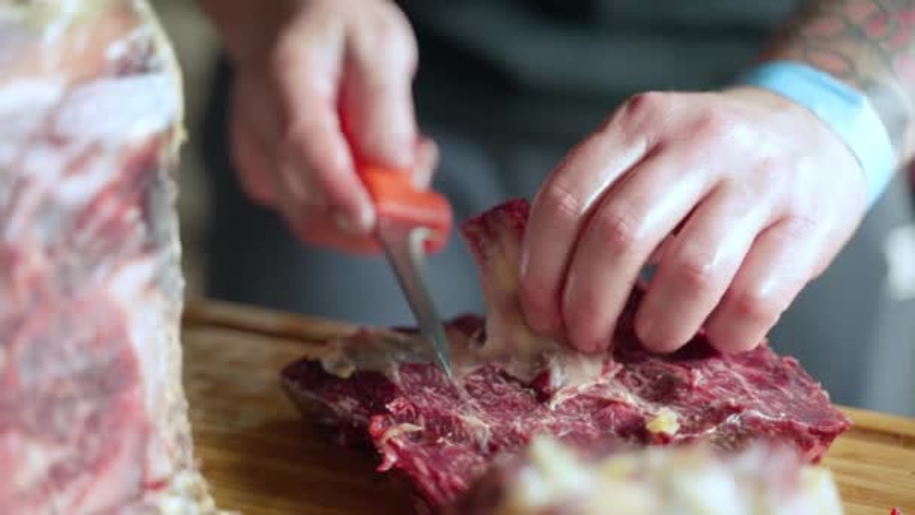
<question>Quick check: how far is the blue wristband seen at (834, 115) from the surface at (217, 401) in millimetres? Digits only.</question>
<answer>246</answer>
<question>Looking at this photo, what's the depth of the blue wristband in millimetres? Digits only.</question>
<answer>606</answer>
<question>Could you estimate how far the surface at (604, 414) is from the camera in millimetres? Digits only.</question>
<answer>545</answer>
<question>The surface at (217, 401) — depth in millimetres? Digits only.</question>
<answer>622</answer>
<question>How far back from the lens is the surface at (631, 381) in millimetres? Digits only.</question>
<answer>561</answer>
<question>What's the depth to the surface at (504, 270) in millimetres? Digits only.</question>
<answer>576</answer>
